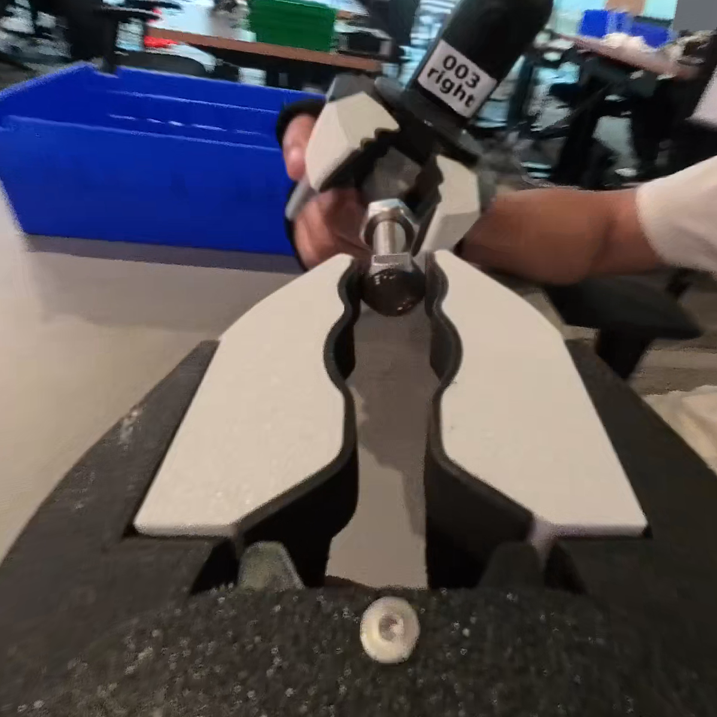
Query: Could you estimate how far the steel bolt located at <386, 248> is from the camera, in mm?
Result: Its depth is about 129 mm.
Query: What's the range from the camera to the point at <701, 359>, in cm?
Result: I'd estimate 162.5 cm.
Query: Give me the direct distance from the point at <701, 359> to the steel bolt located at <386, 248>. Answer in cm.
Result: Just about 192.9 cm.
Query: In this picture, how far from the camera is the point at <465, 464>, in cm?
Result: The camera is 7.2 cm from the point at <465, 464>.
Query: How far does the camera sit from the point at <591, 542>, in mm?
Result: Roughly 63 mm from the viewpoint.
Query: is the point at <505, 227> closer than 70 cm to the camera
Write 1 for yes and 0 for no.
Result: 1
